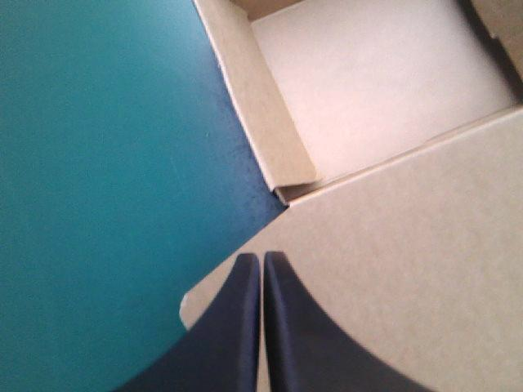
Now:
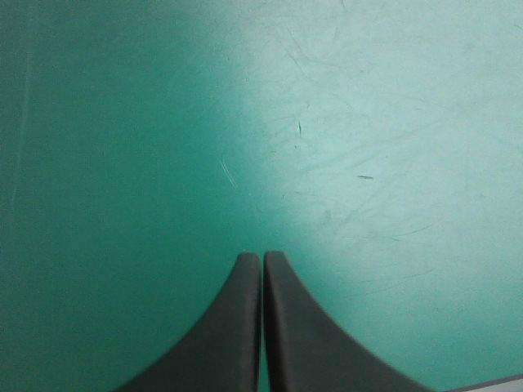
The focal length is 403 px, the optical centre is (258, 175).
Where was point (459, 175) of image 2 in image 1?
out of view
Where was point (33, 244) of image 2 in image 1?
out of view
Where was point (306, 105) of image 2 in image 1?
out of view
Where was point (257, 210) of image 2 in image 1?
out of view
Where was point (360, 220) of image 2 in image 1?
out of view
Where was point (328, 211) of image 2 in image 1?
out of view
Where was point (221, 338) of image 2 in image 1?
on the gripper
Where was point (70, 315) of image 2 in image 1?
out of view
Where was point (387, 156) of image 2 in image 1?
out of view
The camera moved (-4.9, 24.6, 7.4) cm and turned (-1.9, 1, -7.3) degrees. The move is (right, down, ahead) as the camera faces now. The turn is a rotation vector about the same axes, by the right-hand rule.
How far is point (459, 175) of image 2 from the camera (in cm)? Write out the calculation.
Same point in image 1: out of view, so can't triangulate
Depth ≈ 24.9 cm
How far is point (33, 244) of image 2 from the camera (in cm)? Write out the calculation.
Same point in image 1: out of view, so can't triangulate
Depth ≈ 26.5 cm
